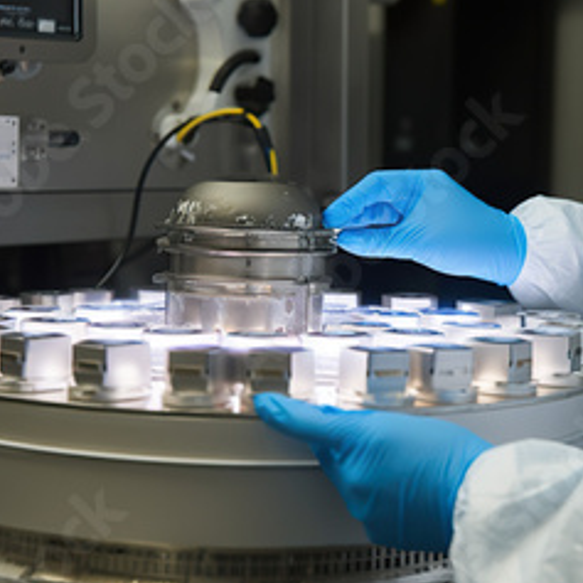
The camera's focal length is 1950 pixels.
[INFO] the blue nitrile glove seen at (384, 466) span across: 0.1m
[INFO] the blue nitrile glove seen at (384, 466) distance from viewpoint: 1.5m
